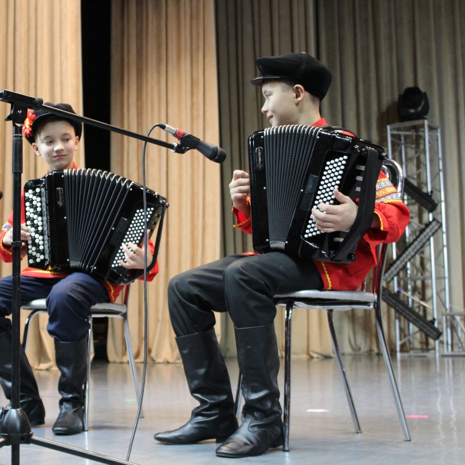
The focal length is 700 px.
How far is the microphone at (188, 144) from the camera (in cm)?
167.4
